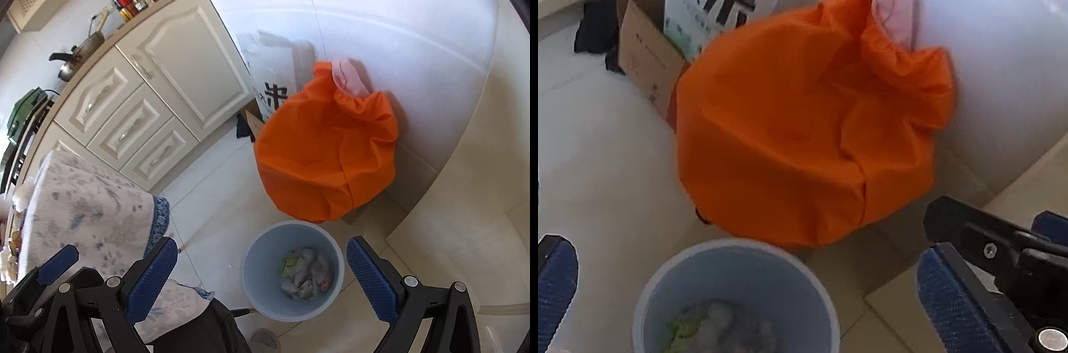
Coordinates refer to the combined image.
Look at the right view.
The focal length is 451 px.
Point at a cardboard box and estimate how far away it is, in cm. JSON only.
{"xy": [647, 50], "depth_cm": 85.1}
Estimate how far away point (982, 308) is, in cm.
7.6
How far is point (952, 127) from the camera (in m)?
0.605
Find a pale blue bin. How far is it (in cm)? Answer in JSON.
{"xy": [658, 287], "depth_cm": 50.3}
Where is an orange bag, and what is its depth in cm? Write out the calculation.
Location: (801, 122)
Opposite edges: (684, 190), (945, 48)
Apparent size = sqrt((945 - 684)**2 + (190 - 48)**2) = 297 px
True size ~ 37.9 cm
Distance from the camera = focal length * true size / apparent size = 451 * 37.9 / 297 = 57.6 cm
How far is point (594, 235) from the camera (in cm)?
77.1
